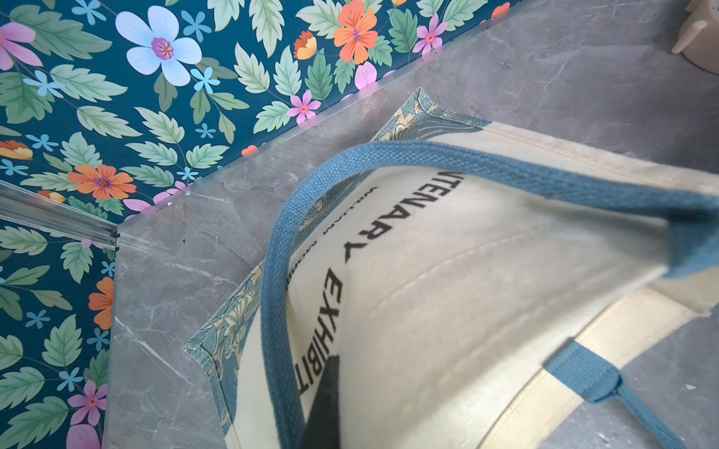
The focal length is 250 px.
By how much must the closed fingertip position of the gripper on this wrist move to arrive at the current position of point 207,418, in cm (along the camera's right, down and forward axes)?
(-18.2, 18.4, 23.0)

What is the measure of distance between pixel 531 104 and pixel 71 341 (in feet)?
2.613

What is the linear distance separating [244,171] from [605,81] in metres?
0.557

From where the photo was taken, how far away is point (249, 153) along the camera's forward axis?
0.479 m

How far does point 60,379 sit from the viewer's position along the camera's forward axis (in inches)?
15.22

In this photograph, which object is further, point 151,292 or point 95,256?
point 95,256

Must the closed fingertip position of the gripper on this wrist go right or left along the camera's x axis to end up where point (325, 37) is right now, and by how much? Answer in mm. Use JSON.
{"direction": "left", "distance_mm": 33}

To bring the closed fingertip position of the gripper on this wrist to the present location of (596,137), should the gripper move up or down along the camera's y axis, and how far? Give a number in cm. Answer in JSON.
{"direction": "up", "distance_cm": 15.4}

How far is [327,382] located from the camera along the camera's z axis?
79 millimetres

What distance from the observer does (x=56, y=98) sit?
330 mm

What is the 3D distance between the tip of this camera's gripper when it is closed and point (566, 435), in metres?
0.273

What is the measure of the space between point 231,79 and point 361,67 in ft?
0.686

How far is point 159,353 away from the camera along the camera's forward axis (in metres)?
0.380

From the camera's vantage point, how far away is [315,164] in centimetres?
42.3

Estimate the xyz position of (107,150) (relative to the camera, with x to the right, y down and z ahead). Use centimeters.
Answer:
(-38.5, -11.4, 40.2)

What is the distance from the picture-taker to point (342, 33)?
1.253 feet

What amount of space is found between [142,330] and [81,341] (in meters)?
0.128

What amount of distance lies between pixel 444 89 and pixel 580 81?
176mm

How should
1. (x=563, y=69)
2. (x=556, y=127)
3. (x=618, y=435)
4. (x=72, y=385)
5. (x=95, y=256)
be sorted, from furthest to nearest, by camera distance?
(x=95, y=256)
(x=72, y=385)
(x=563, y=69)
(x=556, y=127)
(x=618, y=435)

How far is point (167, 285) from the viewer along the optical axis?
1.381 ft

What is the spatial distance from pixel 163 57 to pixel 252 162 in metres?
0.180

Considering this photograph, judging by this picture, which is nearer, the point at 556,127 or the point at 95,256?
the point at 556,127

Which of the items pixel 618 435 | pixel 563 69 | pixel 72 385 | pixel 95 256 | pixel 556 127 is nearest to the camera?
pixel 618 435

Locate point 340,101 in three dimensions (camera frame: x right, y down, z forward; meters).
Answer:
(-0.013, -0.214, 0.461)

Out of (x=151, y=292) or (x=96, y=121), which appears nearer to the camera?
(x=96, y=121)

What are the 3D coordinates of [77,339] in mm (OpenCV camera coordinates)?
(-456, 179, 423)

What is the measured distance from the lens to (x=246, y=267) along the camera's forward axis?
38.7 cm
